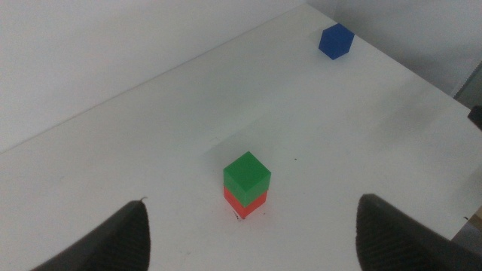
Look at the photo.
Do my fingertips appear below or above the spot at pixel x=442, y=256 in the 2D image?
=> In the 2D image, the fingertips are above the spot at pixel x=442, y=256.
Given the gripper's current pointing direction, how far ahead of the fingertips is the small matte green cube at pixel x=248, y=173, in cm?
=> The small matte green cube at pixel x=248, y=173 is 33.4 cm ahead.
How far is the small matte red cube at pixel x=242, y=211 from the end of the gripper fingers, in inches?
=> roughly 16.8 in
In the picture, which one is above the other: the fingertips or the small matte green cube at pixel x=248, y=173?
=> The small matte green cube at pixel x=248, y=173 appears above the fingertips in the picture.
